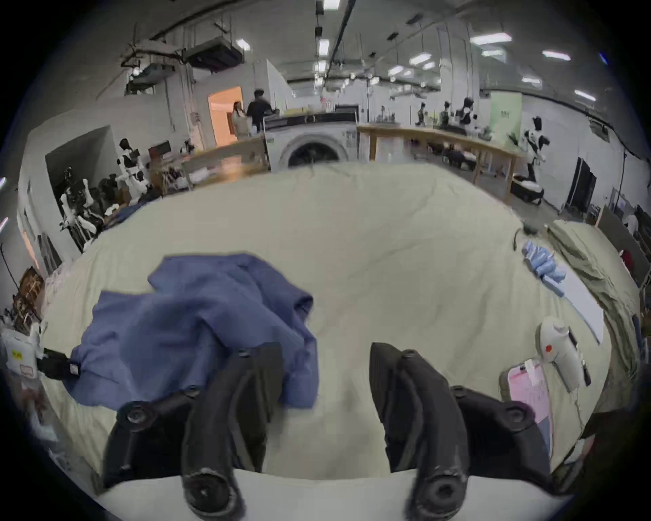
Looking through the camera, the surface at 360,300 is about 240 millimetres away.
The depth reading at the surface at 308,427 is 133 millimetres.
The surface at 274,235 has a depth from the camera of 368 millimetres.
